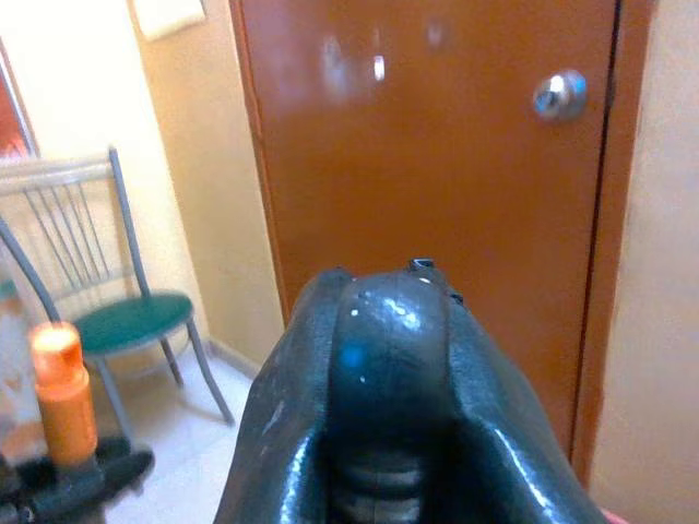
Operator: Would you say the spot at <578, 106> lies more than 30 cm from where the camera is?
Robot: Yep.
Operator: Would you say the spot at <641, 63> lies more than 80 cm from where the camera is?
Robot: Nope.
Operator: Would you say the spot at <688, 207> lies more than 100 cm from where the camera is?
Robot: Nope.
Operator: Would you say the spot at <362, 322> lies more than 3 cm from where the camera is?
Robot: Yep.
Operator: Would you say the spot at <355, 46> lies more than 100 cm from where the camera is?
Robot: Nope.
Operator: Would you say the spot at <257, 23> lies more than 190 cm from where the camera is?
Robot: Nope.
